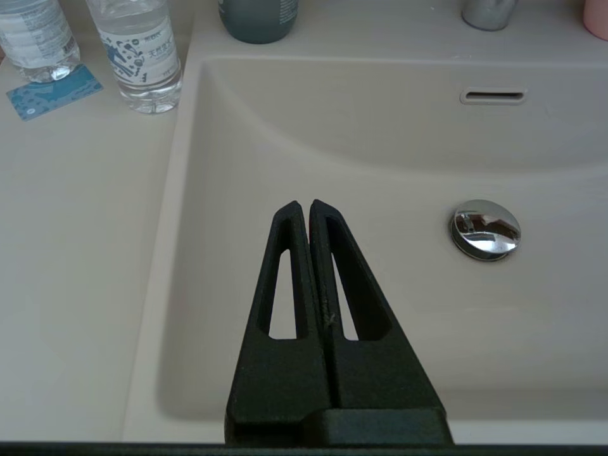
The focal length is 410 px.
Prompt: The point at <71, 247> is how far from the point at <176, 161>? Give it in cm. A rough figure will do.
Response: about 12 centimetres

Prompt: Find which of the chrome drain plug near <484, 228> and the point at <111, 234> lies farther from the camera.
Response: the chrome drain plug near <484, 228>

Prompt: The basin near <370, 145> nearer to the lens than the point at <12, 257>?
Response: no

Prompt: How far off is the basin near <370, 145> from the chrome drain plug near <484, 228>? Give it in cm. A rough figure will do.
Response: about 15 centimetres

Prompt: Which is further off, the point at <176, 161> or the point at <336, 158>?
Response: the point at <336, 158>

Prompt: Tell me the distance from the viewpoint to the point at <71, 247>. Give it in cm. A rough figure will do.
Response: about 32 centimetres

